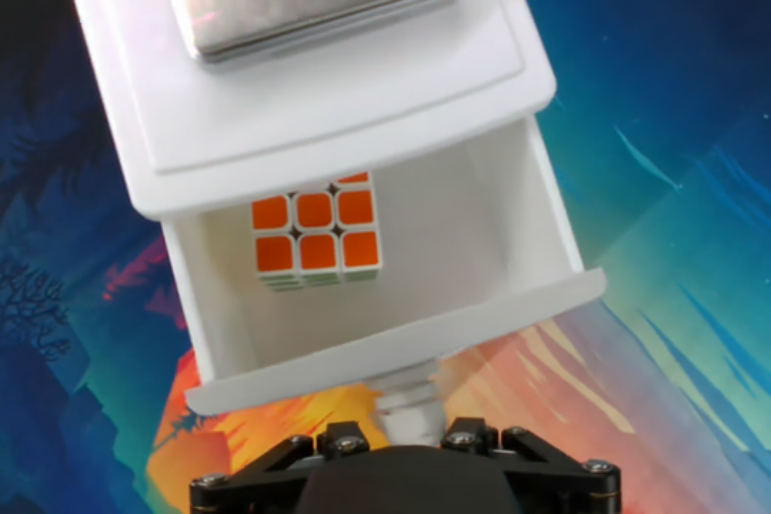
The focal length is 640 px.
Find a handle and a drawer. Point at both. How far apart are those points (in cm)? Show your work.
Handle: at (404, 403), depth ≈ 26.1 cm
Drawer: at (374, 309), depth ≈ 33.4 cm
Offset in the image plane ≈ 3.7 cm
Depth offset = 33.4 - 26.1 = 7.3 cm
Distance = sqrt(offset in the image plane^2 + depth offset^2) = sqrt(3.7^2 + 7.3^2) = 8.2 cm
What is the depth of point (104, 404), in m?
0.412
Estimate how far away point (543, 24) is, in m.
0.475
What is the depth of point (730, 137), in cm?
47.0
